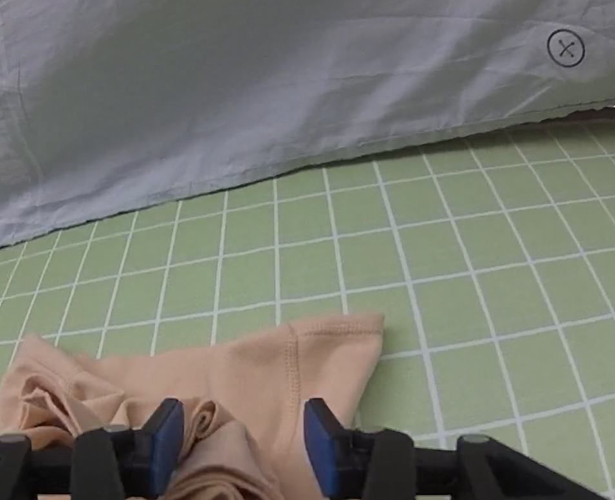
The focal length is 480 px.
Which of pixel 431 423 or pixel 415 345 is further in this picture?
pixel 415 345

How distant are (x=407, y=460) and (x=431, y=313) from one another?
7.01 inches

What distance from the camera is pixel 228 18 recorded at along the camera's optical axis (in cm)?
29.3

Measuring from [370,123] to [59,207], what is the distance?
27.0 cm

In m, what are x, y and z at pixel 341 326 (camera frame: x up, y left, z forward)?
(-0.036, -0.016, 0.223)

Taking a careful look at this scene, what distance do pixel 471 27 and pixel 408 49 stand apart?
48mm

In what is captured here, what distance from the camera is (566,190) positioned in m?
0.301

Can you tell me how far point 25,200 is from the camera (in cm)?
38.2

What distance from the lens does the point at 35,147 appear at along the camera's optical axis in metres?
0.347

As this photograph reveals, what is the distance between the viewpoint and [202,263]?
312mm

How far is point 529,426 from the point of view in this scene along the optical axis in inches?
7.71

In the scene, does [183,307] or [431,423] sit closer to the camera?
[431,423]

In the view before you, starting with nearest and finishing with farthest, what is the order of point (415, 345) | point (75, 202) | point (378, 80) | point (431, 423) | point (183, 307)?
point (431, 423) < point (415, 345) < point (183, 307) < point (378, 80) < point (75, 202)

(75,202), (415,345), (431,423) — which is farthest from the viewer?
(75,202)

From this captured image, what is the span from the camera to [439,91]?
31.9 cm

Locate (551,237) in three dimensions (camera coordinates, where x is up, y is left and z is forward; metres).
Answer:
(0.010, -0.154, 0.274)

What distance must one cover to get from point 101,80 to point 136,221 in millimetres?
114

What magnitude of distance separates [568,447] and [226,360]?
0.555 ft

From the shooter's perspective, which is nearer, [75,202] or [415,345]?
[415,345]

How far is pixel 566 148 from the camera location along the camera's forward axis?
0.333 meters

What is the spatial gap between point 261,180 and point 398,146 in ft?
0.351

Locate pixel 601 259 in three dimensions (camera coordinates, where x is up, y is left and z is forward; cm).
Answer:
(-0.2, -18.0, 25.4)

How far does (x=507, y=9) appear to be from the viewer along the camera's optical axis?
0.276 meters
